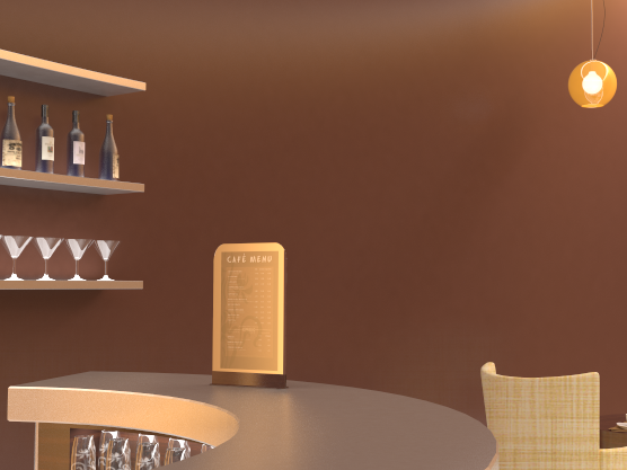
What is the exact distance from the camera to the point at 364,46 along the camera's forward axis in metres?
5.79

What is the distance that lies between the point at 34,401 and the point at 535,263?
4.20 m

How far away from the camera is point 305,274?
5469 millimetres

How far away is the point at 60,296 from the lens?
14.5 ft

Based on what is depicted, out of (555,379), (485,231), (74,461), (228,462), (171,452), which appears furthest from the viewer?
(485,231)

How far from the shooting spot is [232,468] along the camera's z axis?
162 centimetres

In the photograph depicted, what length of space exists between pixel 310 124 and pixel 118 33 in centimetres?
125

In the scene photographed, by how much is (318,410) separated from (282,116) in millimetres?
3240

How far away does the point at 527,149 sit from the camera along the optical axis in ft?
21.3

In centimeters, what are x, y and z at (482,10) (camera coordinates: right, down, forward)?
(108, -144, 634)

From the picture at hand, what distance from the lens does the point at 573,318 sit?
6.63m

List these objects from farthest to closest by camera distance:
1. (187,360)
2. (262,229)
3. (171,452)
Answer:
(262,229) > (187,360) > (171,452)

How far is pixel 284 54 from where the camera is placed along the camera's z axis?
214 inches

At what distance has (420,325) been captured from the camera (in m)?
5.96

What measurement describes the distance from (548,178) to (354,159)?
1.59m

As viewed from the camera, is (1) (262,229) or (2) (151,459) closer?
(2) (151,459)

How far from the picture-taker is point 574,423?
4.22m

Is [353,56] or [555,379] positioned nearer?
[555,379]

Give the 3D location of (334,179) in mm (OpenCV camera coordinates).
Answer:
(119, -310, 5623)

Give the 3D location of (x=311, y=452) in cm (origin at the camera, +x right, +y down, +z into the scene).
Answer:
(0, 38, 176)

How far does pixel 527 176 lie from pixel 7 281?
3673 mm

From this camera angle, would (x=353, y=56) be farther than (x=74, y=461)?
Yes

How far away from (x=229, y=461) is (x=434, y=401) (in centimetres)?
446
